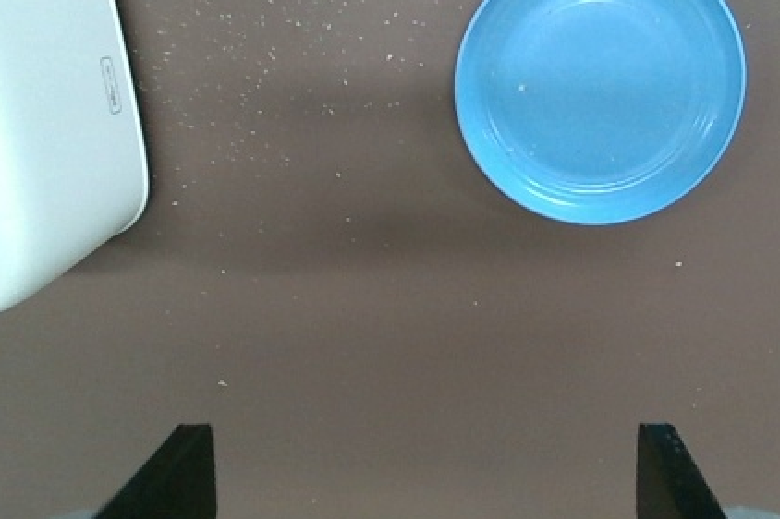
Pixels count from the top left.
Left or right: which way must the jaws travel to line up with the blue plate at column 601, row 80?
right
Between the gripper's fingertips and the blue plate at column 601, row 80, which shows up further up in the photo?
the blue plate at column 601, row 80
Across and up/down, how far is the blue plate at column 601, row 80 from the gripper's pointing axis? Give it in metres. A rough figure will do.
0.10 metres right, 0.09 metres up
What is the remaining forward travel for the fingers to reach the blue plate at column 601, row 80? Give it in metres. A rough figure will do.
0.35 metres
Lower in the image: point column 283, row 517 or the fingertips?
point column 283, row 517
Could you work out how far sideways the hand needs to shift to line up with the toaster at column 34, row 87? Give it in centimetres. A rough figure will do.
23 centimetres left
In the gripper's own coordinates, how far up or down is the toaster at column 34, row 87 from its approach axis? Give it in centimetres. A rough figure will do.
9 centimetres up
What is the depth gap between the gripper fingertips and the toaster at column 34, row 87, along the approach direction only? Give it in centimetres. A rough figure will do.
23 centimetres
